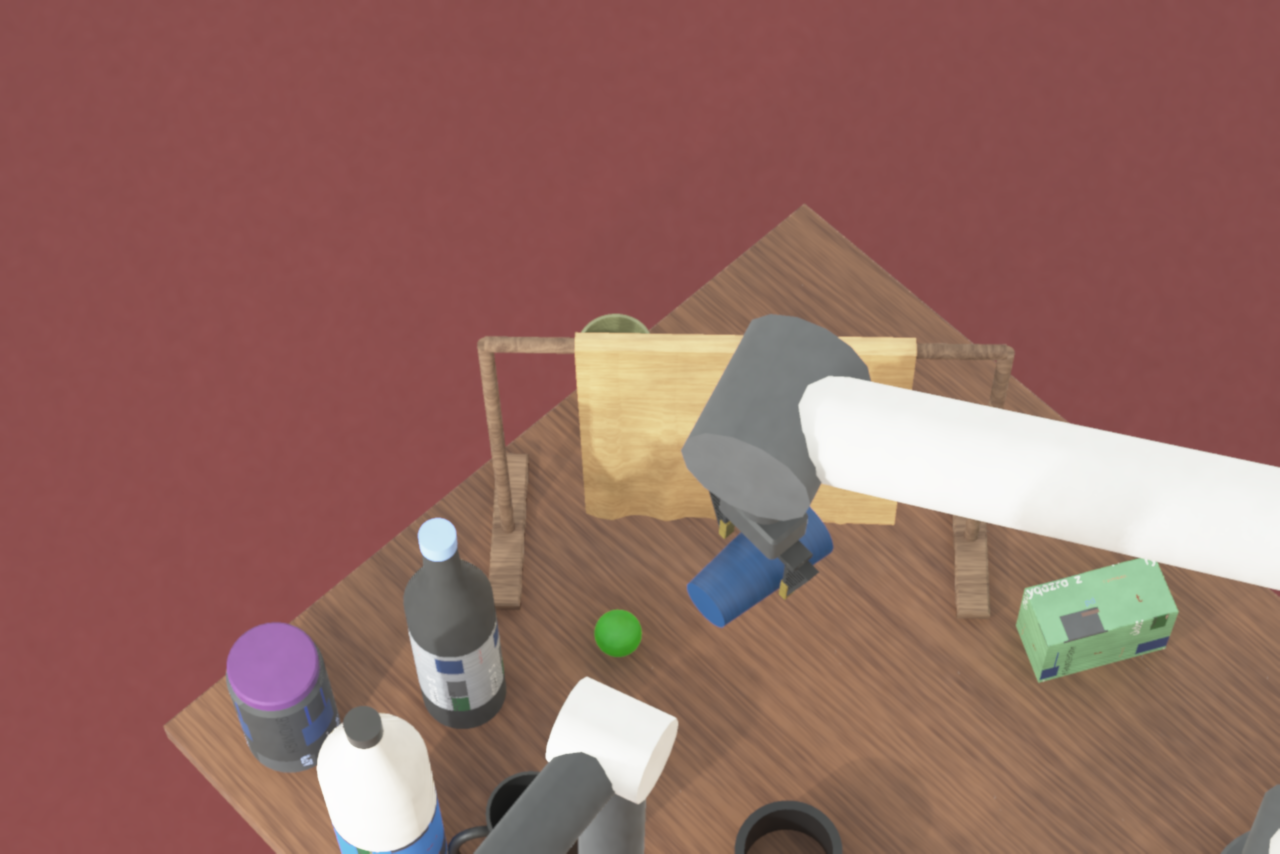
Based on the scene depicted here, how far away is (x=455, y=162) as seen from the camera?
374.1 centimetres

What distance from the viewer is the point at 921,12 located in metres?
3.862

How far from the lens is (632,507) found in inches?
94.62

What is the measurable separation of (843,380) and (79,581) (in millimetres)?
1741

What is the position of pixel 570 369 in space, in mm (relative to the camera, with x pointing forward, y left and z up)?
(3567, 93, 77)

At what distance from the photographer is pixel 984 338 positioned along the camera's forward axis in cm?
358.1

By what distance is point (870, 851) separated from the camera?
2.318 metres

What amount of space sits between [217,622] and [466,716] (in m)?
1.096

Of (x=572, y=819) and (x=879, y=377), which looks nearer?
(x=572, y=819)

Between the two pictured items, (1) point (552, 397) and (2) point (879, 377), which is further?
(1) point (552, 397)

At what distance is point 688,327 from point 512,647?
38.0cm

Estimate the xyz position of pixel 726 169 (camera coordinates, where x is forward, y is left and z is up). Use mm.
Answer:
(3728, -121, 361)

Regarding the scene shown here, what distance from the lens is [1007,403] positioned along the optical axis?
254.3 centimetres

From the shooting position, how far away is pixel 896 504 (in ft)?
7.792

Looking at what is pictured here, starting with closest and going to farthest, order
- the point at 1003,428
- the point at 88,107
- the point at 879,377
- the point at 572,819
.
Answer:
the point at 572,819 < the point at 1003,428 < the point at 879,377 < the point at 88,107

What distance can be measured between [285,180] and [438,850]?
1.684 metres

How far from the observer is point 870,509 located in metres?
2.384
